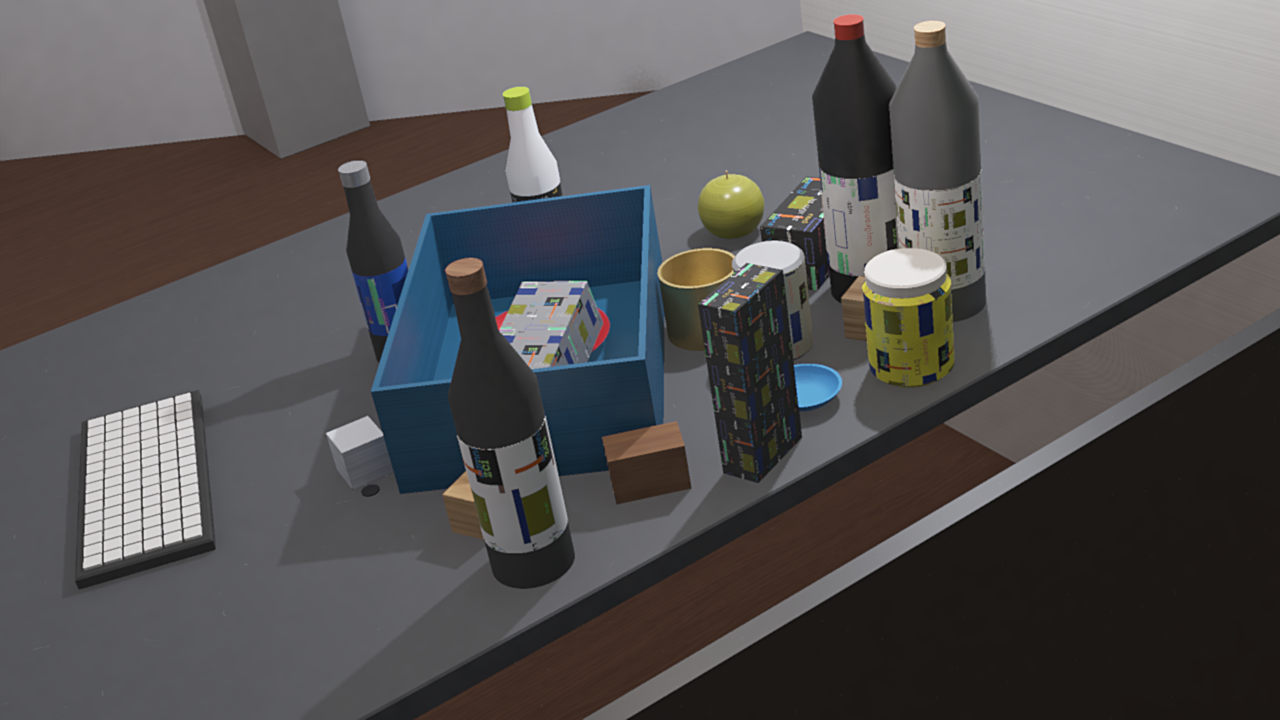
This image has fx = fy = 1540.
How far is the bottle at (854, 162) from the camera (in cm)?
164.5
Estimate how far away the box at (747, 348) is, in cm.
145.9
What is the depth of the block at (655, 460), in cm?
142.2
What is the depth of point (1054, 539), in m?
1.23
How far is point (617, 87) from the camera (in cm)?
405.1
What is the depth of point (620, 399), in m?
1.44
